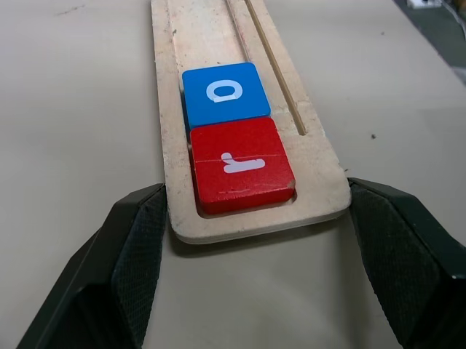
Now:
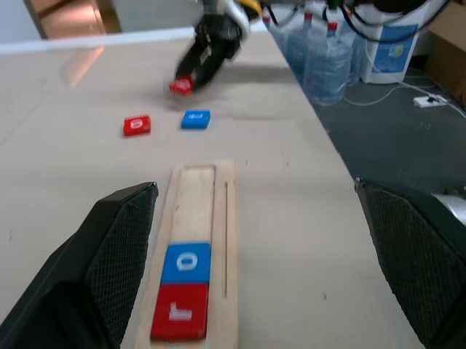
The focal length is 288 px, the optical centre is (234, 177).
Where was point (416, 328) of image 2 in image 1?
on the gripper
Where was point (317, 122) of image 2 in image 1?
out of view
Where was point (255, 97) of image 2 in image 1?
out of view
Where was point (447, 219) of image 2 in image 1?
on the gripper
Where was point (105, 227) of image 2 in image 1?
on the gripper
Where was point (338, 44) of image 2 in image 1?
out of view
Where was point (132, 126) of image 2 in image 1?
out of view
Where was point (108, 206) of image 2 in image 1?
on the gripper
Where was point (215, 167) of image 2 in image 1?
out of view
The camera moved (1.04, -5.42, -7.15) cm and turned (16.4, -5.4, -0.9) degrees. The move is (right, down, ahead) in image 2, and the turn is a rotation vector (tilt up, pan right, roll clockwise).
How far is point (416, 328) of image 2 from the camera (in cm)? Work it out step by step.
In image 1: it moves with the camera, so can't triangulate
Depth by eye ≈ 6.9 cm
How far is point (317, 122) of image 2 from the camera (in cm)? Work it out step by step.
In image 1: out of view, so can't triangulate
Depth by eye ≈ 31.0 cm
